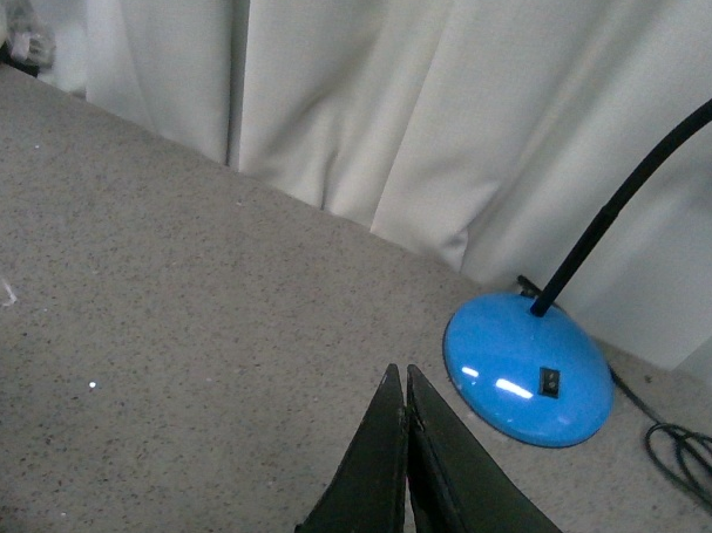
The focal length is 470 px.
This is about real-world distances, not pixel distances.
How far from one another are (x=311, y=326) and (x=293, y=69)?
0.217 m

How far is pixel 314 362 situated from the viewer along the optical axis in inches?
13.65

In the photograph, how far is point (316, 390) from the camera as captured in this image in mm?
331

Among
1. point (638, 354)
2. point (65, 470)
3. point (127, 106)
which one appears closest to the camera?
point (65, 470)

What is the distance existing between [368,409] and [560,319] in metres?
0.345

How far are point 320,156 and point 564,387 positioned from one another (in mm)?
302

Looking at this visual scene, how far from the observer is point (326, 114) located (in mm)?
444

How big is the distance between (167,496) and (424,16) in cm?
37.1

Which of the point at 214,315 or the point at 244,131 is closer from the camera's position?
the point at 214,315

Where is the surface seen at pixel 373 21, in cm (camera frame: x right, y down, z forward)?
(1.4, -20.2, 38.4)

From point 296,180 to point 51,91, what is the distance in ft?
1.037

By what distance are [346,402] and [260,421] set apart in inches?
2.38

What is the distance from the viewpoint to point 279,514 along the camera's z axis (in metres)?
0.269

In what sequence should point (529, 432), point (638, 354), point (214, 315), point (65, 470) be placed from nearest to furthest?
point (65, 470), point (529, 432), point (214, 315), point (638, 354)

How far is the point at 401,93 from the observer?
0.388 m

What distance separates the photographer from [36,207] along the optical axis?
0.404 meters

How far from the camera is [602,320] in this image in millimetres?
408

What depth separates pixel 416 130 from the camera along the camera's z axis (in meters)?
0.360

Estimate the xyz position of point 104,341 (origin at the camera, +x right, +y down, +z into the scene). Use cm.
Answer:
(-17.8, 5.3, 32.7)

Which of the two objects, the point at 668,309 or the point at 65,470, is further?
the point at 668,309

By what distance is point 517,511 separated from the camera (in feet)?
0.203

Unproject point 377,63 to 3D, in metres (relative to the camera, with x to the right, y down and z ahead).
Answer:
(0.018, -0.176, 0.405)

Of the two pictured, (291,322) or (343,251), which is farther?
(343,251)
